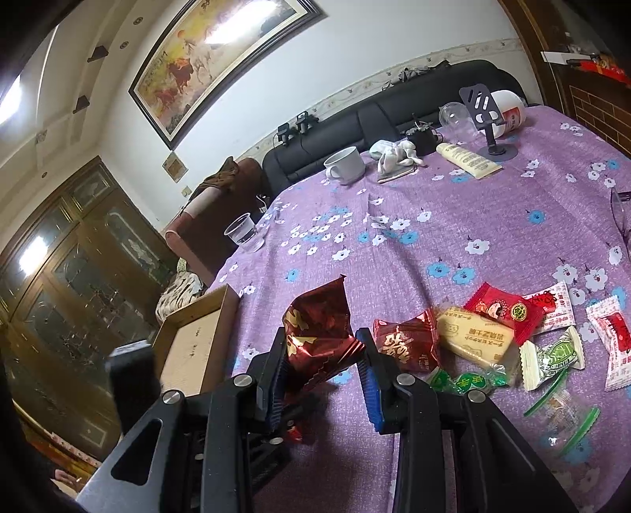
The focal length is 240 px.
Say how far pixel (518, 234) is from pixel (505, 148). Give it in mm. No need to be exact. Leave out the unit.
233
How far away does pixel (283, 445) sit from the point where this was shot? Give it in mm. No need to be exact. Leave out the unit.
120
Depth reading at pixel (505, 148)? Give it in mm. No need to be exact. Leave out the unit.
291
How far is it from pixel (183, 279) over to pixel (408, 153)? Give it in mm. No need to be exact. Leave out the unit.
2528
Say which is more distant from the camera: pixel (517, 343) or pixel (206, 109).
pixel (206, 109)
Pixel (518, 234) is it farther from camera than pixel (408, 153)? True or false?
false
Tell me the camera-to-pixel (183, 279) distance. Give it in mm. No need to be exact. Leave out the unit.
2301
